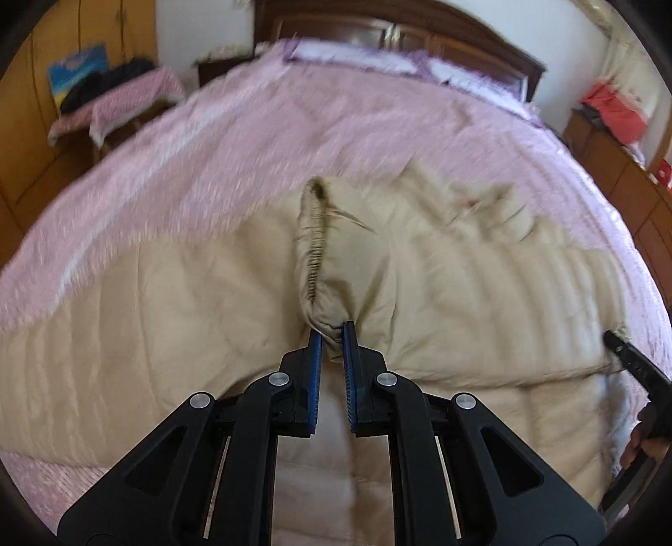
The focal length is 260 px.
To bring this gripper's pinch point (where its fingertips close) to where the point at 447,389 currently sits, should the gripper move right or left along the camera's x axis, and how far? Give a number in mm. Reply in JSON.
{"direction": "right", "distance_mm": 73}

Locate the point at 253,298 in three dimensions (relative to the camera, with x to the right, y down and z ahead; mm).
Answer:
(-48, 18, 147)

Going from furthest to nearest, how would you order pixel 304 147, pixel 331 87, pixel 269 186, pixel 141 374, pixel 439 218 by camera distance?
pixel 331 87 > pixel 304 147 > pixel 269 186 > pixel 439 218 > pixel 141 374

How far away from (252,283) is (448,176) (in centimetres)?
31.5

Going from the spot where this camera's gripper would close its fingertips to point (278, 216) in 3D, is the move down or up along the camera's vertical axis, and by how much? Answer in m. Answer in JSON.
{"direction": "up", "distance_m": 0.075}

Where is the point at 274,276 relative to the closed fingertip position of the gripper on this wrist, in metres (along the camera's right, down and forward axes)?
(-0.038, -0.030, 0.034)

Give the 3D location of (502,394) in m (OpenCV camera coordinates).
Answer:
(0.122, 0.090, 0.137)

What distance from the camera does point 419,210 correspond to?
0.740 feet

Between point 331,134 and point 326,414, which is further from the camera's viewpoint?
point 331,134

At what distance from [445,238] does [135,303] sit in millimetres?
230

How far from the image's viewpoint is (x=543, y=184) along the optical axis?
389 millimetres

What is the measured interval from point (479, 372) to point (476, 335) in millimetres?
25

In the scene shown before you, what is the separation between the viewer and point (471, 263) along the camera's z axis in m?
0.179

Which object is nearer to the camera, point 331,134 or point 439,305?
point 439,305

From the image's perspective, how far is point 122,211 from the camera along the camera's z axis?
22.1cm

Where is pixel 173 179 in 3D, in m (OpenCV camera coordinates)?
(-0.201, -0.114, 0.263)

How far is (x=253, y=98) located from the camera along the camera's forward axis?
498 mm

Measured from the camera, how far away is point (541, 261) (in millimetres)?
194

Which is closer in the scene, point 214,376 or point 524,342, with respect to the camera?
point 214,376

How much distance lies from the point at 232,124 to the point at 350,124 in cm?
21.2

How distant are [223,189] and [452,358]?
265mm

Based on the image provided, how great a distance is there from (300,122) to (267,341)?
401mm

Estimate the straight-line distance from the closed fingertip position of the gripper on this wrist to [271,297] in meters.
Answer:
0.046

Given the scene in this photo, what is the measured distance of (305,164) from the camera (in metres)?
0.297

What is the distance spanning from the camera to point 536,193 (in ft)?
1.152

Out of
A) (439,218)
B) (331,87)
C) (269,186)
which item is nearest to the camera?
(439,218)

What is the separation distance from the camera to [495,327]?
0.150 metres
